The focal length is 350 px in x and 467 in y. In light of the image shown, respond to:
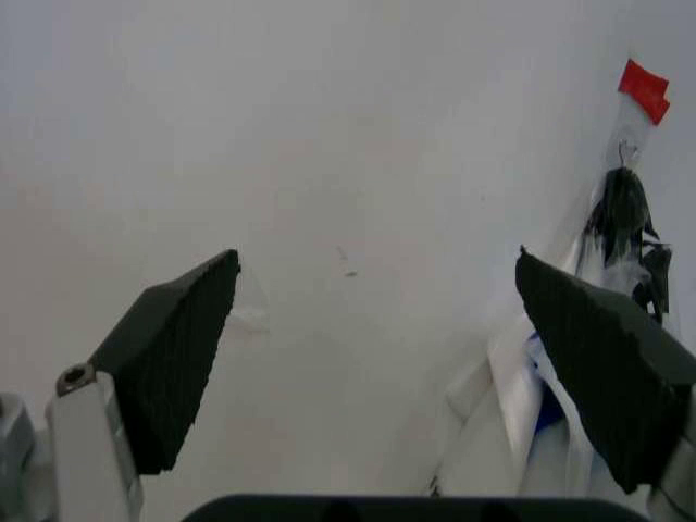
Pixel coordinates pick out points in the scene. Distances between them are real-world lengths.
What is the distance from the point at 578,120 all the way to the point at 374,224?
231 millimetres

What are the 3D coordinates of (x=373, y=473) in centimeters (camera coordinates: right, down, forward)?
(3.3, 18.7, 42.1)

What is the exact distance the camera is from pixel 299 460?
16.19 inches

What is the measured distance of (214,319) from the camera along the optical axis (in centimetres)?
11.3

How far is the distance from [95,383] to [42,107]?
1.206 feet

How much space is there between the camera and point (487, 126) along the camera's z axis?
1.197ft

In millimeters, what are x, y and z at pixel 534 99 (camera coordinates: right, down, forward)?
(196, -129, 363)

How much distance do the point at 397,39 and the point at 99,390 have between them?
13.52 inches

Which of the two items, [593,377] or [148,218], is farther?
[148,218]

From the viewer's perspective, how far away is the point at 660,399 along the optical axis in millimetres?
73

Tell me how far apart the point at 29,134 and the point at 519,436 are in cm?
50.6

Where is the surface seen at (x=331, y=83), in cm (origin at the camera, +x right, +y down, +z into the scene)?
(-1.5, -13.4, 34.6)

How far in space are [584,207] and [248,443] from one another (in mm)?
426

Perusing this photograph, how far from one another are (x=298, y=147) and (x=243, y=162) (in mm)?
57

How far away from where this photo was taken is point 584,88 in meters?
0.366

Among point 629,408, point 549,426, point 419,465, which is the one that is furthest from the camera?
point 419,465

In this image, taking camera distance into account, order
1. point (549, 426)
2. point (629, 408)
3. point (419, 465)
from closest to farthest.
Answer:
1. point (629, 408)
2. point (549, 426)
3. point (419, 465)

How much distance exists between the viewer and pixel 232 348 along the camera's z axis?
0.383 meters

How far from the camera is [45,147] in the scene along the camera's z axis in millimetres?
334

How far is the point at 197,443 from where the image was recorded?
1.307 ft

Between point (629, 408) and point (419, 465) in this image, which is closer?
point (629, 408)

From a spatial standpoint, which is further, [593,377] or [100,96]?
[100,96]

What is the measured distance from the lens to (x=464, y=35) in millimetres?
348
